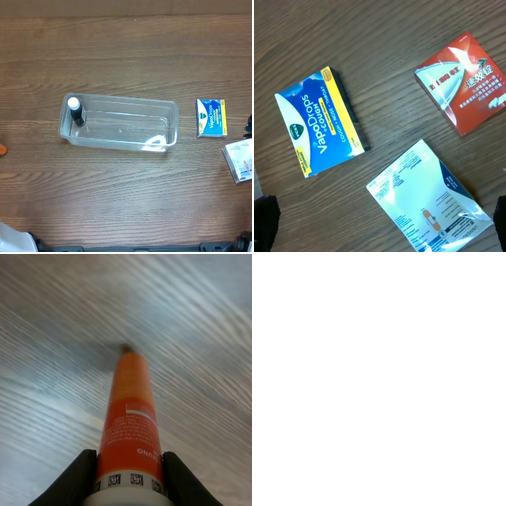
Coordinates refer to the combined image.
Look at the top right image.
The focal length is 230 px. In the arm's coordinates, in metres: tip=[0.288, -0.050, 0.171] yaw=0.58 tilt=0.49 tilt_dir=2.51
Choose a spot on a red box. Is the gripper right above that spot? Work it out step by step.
Red box: at (465, 83)
Spot straight below the gripper: (410, 162)
Error right in the image ≈ 0.056 m
Error up in the image ≈ 0.083 m
Image right, in the arm's axes = (cos(yaw), sin(yaw)) = (cos(0.58), sin(0.58)) = (0.836, 0.548)
Image up, in the arm's axes = (-sin(yaw), cos(yaw)) = (-0.548, 0.836)
Move = error right × image right + error up × image up = 0.056 × (0.836, 0.548) + 0.083 × (-0.548, 0.836) = (0.001, 0.100) m
New position = tip + move = (0.288, -0.050) + (0.001, 0.100) = (0.289, 0.050) m
Length of the move = √(0.001² + 0.100²) = 0.100 m
Lined up (within 0.02 m)? 0.100 ≥ 0.02, so no
